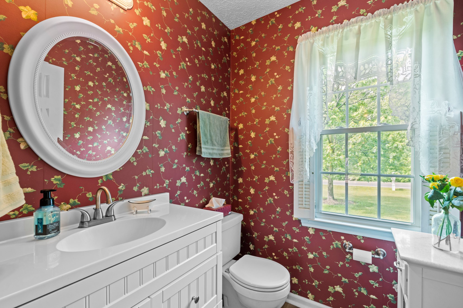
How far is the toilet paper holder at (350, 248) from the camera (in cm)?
127.4
